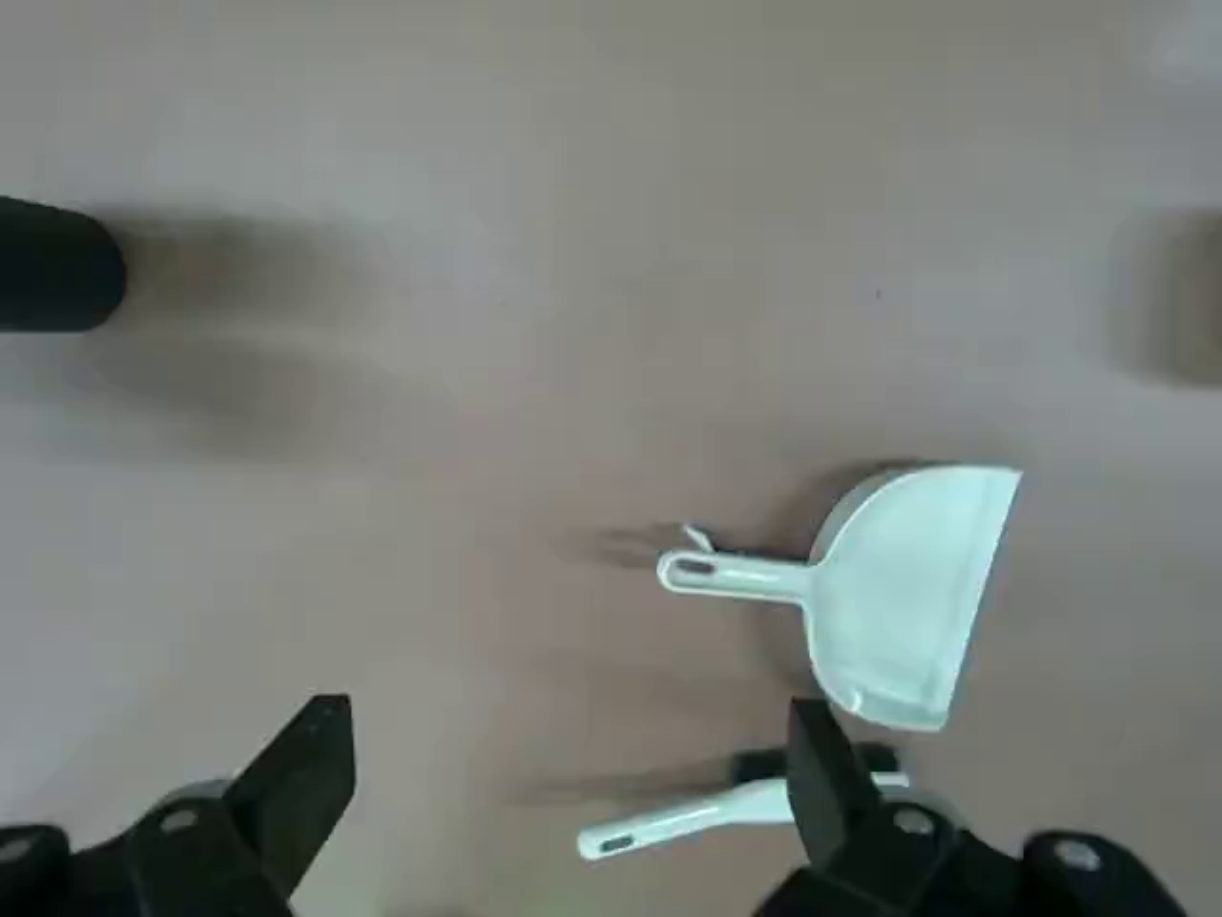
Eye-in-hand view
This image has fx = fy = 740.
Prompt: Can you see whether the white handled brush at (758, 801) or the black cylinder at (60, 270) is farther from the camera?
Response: white handled brush

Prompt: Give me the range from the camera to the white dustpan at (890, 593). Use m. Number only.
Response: 0.633

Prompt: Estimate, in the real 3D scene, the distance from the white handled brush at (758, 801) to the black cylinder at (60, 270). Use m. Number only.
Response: 0.659

